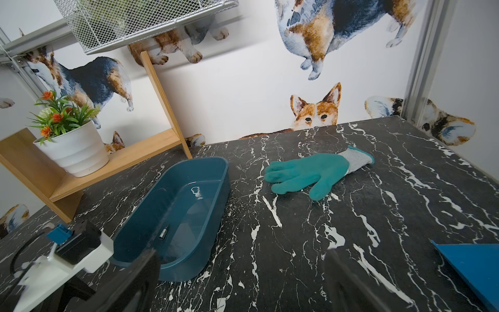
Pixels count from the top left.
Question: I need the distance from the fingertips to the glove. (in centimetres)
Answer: 30.7 cm

